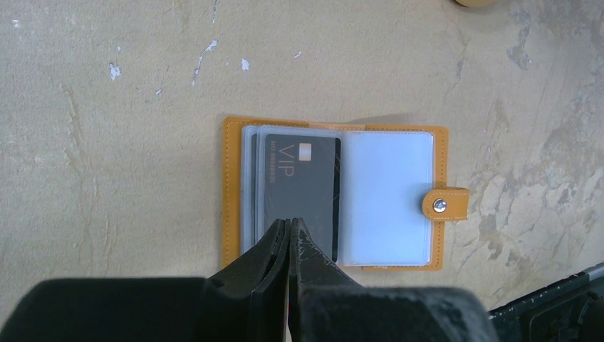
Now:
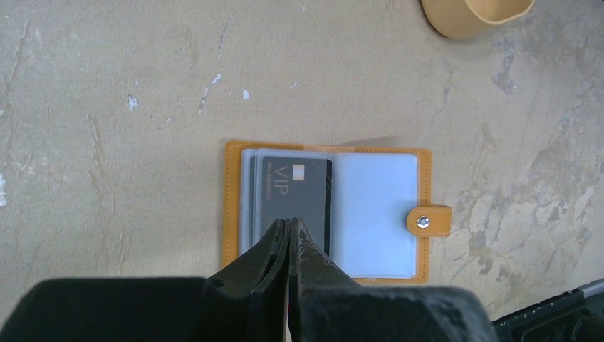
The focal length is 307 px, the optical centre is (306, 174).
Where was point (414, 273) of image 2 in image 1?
[428, 260]
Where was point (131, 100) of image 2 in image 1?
[113, 69]
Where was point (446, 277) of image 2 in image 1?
[456, 263]
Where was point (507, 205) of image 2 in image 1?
[518, 187]
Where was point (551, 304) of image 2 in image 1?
[558, 288]
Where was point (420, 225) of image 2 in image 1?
[437, 209]
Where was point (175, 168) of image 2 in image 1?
[167, 147]
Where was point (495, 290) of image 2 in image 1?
[504, 275]
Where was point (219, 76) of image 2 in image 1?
[215, 43]
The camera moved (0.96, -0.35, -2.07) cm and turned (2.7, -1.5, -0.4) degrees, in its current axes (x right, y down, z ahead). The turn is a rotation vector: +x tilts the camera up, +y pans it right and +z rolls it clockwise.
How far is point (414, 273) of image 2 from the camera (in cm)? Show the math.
In image 1: (428, 260)
Lens distortion: small
Corrected for the turn = (428, 260) rotated by (-2.7, 1.5, 0.4) degrees = (439, 278)
Disparity in x = 439 - 414 = 25 px
Pixels from centre = 439 - 306 = 133 px
Depth = (focal length * move right - pixels from centre * move ahead) / disparity = (307 * 0.96 - 133 * (-2.07)) / 25 = (294.72 - (-275.31)) / 25 = 570.03 / 25 = 22.8 cm
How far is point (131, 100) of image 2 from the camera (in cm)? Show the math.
In image 1: (113, 69)
Lens distortion: small
Corrected for the turn = (113, 69) rotated by (-2.7, 1.5, 0.4) degrees = (127, 85)
Disparity in y = 85 - 100 = -15 px
Pixels from centre = 85 - 174 = -89 px
Depth = (focal length * move down - pixels from centre * move ahead) / disparity = (307 * (-0.35) - (-89) * (-2.07)) / (-15) = (-107.45 - 184.23) / (-15) = -291.68 / (-15) = 19.4 cm
